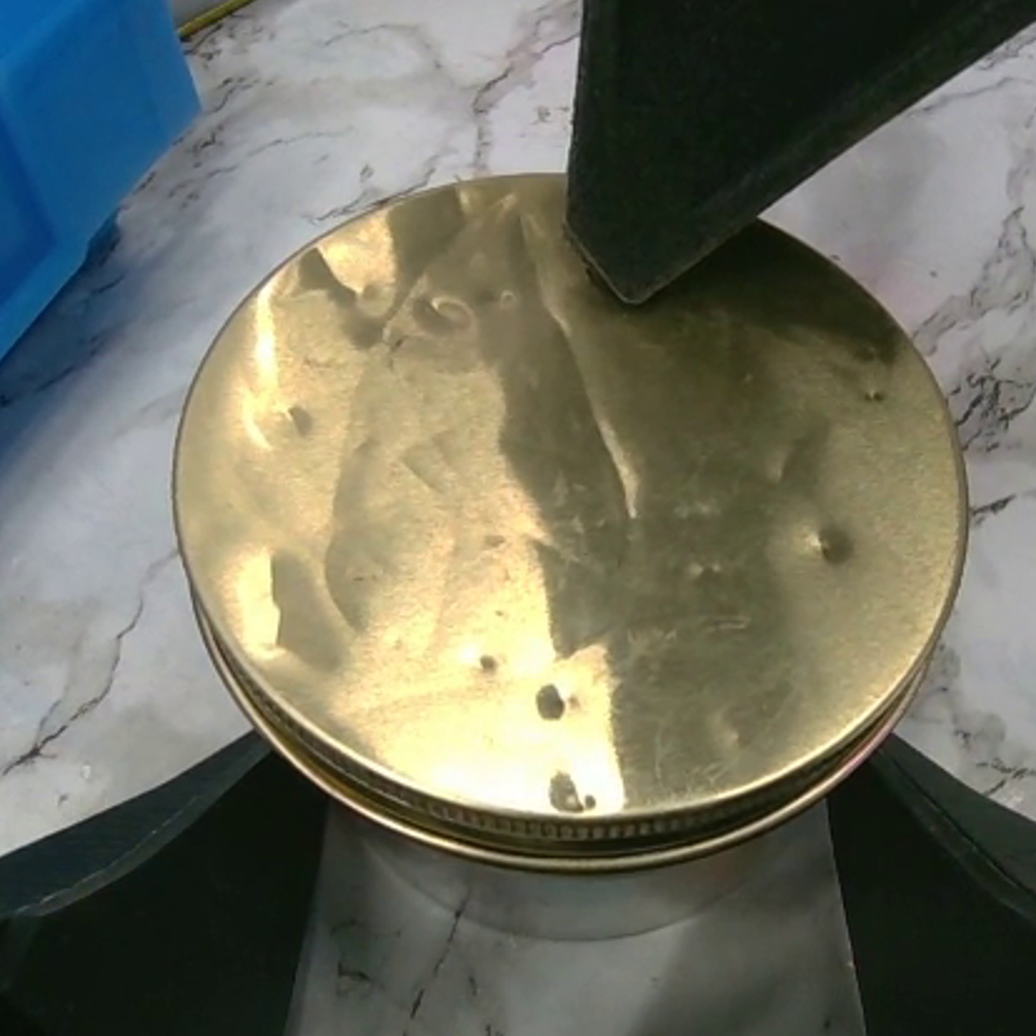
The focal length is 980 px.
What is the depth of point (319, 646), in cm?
8.9
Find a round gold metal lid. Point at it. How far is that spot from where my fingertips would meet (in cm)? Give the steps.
Where the fingertips would meet: pixel (576, 735), depth: about 14.9 cm
Round gold metal lid: pixel (571, 574), depth: about 9.5 cm
Forward = object depth - fingertip depth = 9.5 - 14.9 = -5.4 cm
Right of the fingertips: about 0.2 cm
Down from the fingertips: about -2.2 cm
Total distance = sqrt(forward^2 + right^2 + down^2) = sqrt((-5.4)^2 + 0.2^2 + (-2.2)^2) = 5.8 cm
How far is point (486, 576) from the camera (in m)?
0.09
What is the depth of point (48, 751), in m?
0.15
